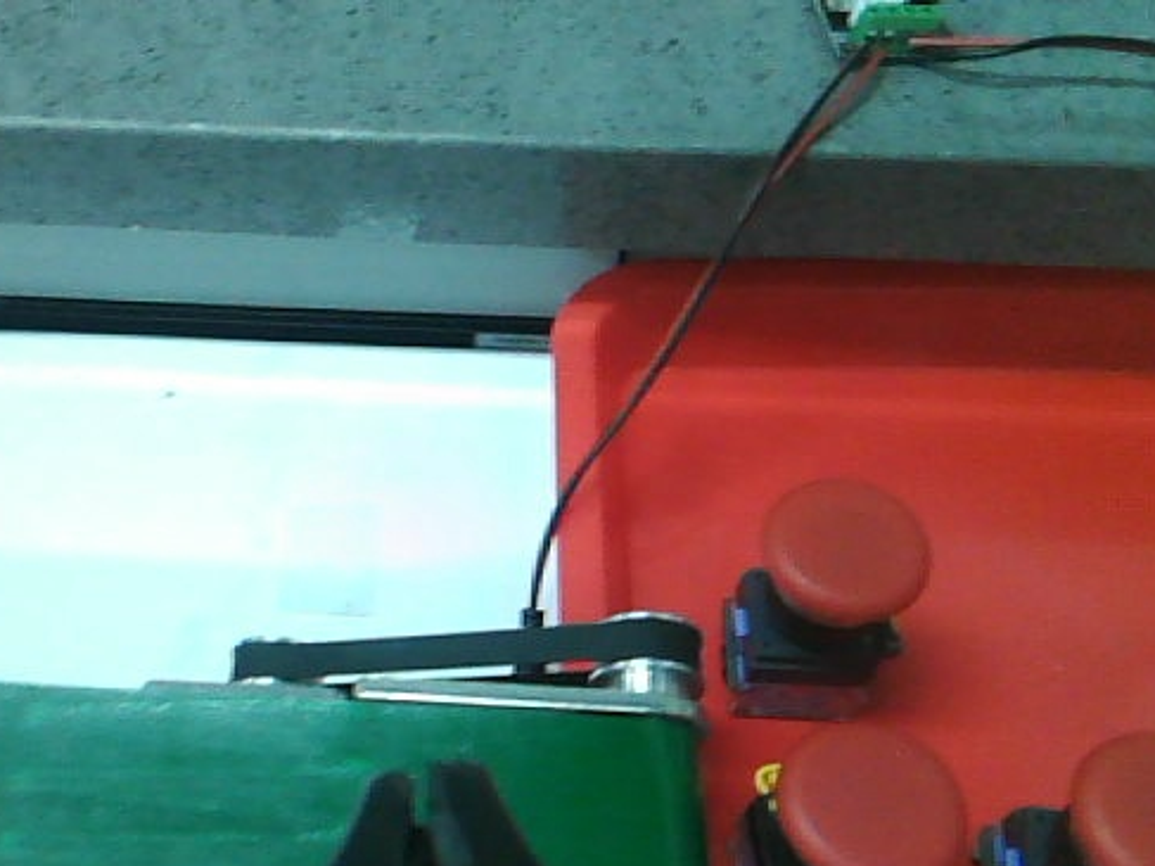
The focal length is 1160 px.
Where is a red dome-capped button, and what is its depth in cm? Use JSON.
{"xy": [845, 546], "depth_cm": 27.0}
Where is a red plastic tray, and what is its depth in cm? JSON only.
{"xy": [1009, 397], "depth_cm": 38.1}
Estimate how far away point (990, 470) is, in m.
0.37
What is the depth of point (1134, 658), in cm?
33.3
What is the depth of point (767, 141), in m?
0.32
